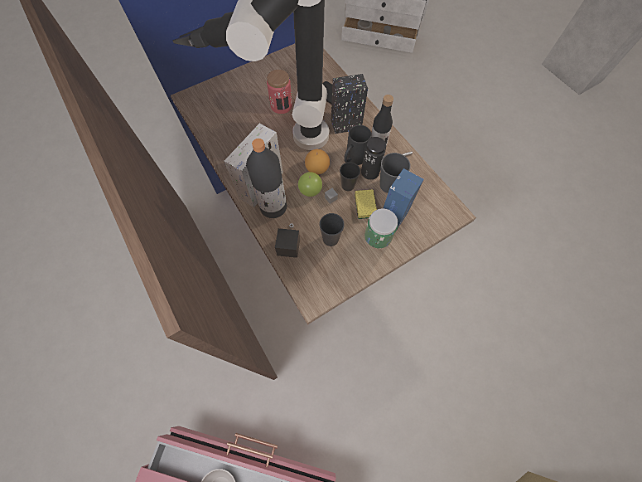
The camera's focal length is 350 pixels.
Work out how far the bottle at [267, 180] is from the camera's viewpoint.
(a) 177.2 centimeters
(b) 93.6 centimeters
b
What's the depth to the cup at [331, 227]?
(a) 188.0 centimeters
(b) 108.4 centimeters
b
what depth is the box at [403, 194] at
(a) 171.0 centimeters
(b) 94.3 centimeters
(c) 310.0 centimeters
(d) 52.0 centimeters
b
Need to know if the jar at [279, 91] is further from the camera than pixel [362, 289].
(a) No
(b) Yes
b
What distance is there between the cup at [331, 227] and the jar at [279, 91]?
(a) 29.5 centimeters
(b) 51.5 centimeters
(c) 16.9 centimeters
b
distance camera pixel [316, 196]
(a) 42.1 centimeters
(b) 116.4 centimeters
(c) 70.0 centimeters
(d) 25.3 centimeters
b
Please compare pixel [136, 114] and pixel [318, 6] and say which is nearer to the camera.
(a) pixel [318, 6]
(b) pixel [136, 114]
a
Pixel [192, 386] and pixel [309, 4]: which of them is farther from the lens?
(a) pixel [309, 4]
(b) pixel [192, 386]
b
